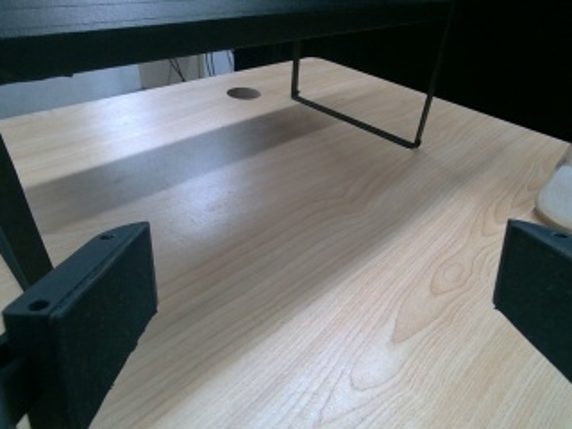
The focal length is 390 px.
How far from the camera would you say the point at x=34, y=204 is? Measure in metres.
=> 0.307
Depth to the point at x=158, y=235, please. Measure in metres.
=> 0.291
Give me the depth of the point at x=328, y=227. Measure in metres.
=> 0.315
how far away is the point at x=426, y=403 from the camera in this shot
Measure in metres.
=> 0.200
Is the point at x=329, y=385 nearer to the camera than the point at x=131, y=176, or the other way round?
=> point at x=329, y=385
